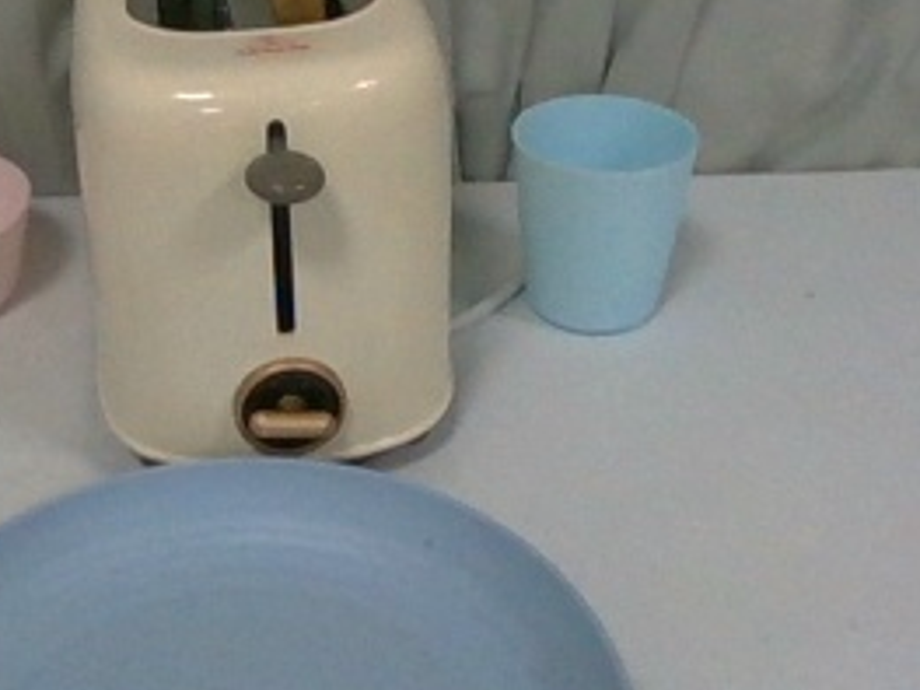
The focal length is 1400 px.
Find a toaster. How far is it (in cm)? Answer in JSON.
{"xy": [264, 159], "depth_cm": 43.4}
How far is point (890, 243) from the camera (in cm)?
66.7
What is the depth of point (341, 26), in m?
0.47
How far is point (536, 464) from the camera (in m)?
0.53
